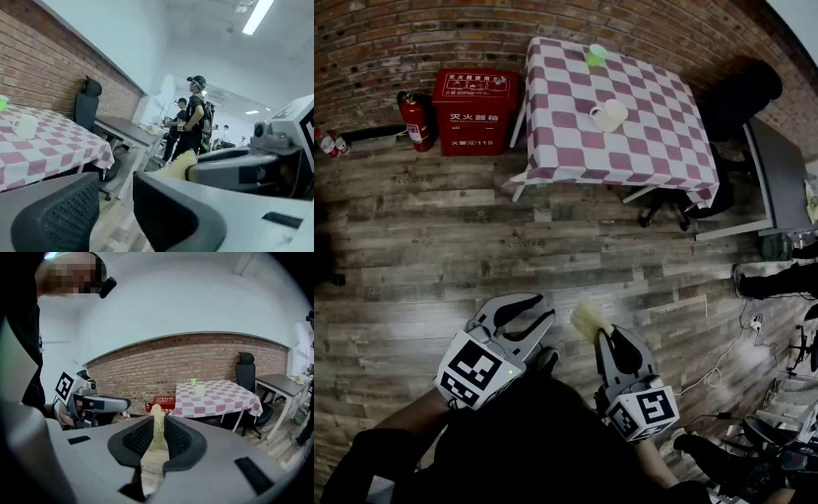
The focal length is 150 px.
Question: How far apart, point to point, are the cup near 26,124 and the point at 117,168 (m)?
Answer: 1.11 metres.

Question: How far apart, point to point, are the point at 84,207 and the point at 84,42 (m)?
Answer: 1.39 metres.

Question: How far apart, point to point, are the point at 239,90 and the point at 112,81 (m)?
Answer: 2.80 metres.

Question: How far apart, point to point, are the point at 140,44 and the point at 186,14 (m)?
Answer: 1.44 metres.

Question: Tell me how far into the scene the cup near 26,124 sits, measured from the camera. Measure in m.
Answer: 0.49 metres.

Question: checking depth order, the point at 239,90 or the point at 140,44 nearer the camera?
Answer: The point at 140,44.

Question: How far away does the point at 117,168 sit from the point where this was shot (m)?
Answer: 1.50 metres.

